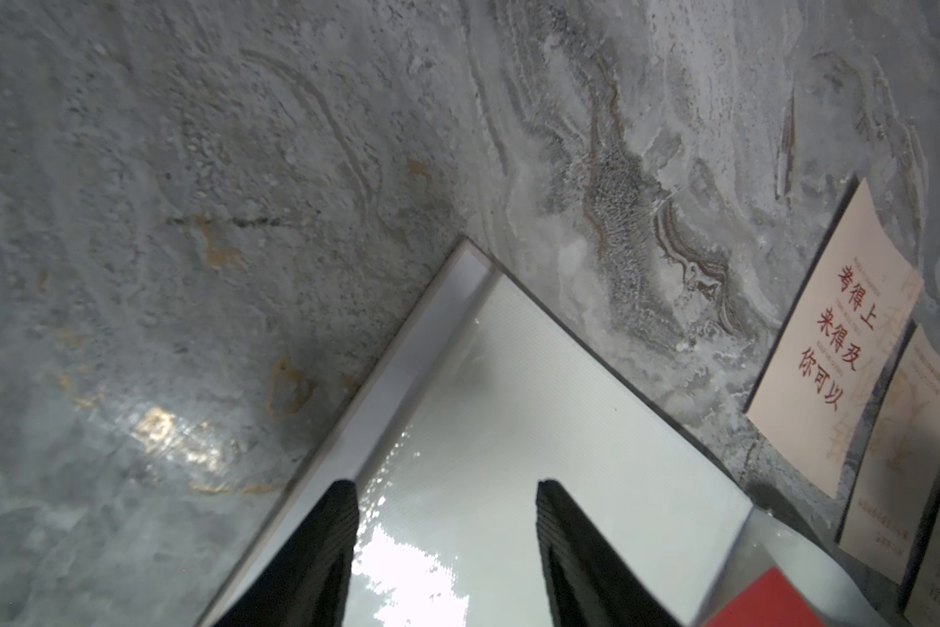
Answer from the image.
**Question:** Is the cream card seen at (846, 326) leftward or rightward of the gripper?
A: right B: left
**Answer:** A

**Question:** Please estimate how far the cream card seen at (846, 326) lies ahead of the gripper tips along its pointing axis.
A: 6 cm B: 12 cm
**Answer:** B

